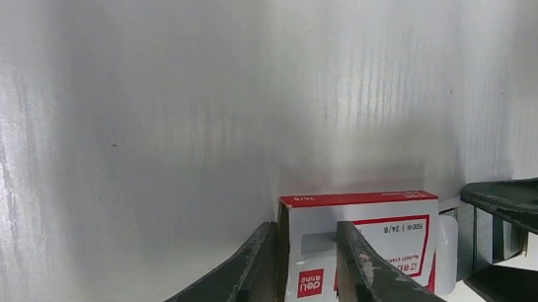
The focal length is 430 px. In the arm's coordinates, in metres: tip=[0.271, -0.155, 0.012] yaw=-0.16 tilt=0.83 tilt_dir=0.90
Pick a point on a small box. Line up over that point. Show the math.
Small box: pixel (392, 216)
Where the gripper would land: (305, 229)
Offset right in the picture ≈ 0.036 m
Offset up in the picture ≈ 0.000 m
Picture right, in the arm's axes = (cos(yaw), sin(yaw)) = (cos(-0.16), sin(-0.16)) = (0.987, -0.159)
Picture up, in the arm's axes = (-sin(yaw), cos(yaw)) = (0.159, 0.987)
Move = offset right * picture right + offset up * picture up = 0.036 * (0.987, -0.159) + 0.000 * (0.159, 0.987) = (0.036, -0.006) m
New position = tip + move = (0.271, -0.155) + (0.036, -0.006) = (0.307, -0.161) m
Length of the move = sqrt(0.036^2 + (-0.006)^2) = 0.036 m
Lined up before moving (within 0.02 m)? 0.036 >= 0.02, so no
